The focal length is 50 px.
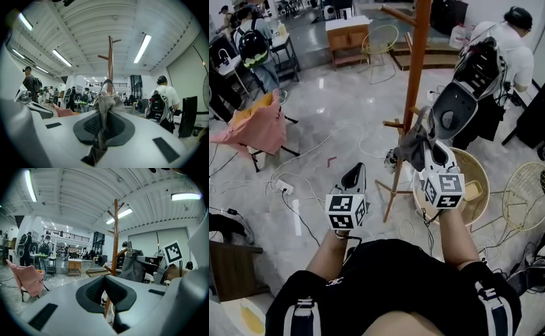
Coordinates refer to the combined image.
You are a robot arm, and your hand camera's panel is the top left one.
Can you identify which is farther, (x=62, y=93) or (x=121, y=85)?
(x=121, y=85)

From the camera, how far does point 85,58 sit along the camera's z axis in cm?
234.3

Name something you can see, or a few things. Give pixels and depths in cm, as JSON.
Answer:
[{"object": "coat stand", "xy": [110, 65], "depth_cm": 28.6}]

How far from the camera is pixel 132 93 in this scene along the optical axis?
227.61 inches

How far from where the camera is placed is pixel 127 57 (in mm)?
2205

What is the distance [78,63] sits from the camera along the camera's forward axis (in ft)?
9.388

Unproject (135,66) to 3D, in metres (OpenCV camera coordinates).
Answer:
(1.952, -1.109, 2.811)

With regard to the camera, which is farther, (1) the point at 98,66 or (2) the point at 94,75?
(2) the point at 94,75

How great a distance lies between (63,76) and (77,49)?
153.04 inches

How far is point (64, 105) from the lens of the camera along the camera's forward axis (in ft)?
9.233

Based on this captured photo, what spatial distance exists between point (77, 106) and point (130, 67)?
4.186 meters

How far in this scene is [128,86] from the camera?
596.1 cm

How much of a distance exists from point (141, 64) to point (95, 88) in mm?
4929

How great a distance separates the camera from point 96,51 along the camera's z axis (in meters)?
2.006

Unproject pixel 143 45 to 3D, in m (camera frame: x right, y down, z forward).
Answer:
(1.211, -1.202, 1.069)

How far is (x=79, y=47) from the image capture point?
1.719 metres

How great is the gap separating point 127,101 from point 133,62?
5883mm
